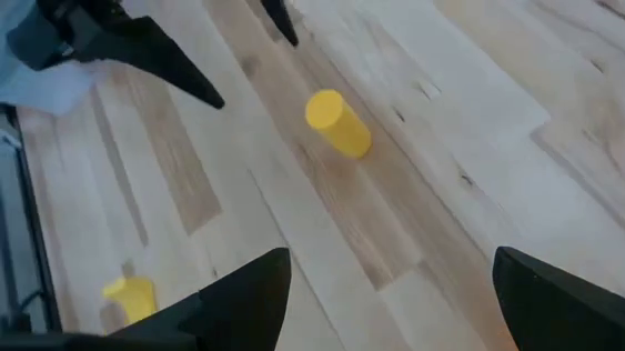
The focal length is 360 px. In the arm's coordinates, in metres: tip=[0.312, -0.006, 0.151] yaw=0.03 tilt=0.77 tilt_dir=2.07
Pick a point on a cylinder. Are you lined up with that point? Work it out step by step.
Cylinder: pixel (338, 122)
Spot straight below the gripper: (468, 292)
Error right in the picture ≈ -0.068 m
Error up in the picture ≈ 0.112 m
Picture right, in the arm's axes = (cos(yaw), sin(yaw)) = (cos(0.03), sin(0.03)) = (1.000, 0.030)
Picture up, in the arm's axes = (-sin(yaw), cos(yaw)) = (-0.030, 1.000)
Move = error right · picture right + error up · picture up = -0.068 · (1.000, 0.030) + 0.112 · (-0.030, 1.000) = (-0.071, 0.110) m
Goal = tip + move = (0.312, -0.006) + (-0.071, 0.110) = (0.241, 0.104) m
Length of the move = √((-0.071)² + 0.110²) = 0.131 m
Lined up (within 0.02 m)? 0.131 ≥ 0.02, so no
